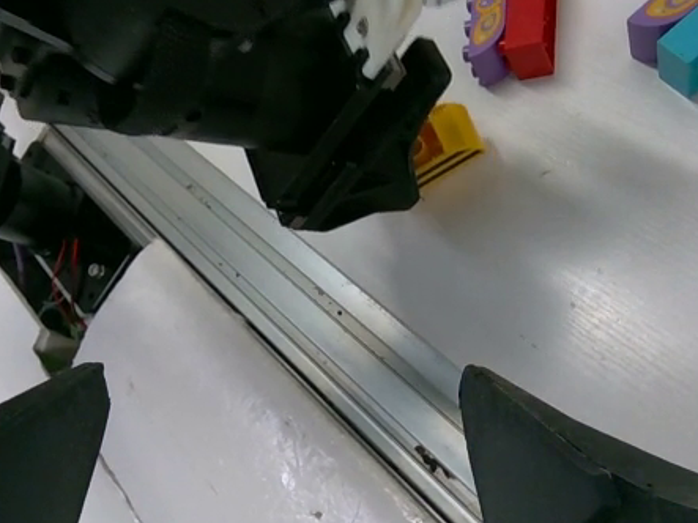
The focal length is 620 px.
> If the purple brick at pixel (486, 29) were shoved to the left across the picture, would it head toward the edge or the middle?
the middle
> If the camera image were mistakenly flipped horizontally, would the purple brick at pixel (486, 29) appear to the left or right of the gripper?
left
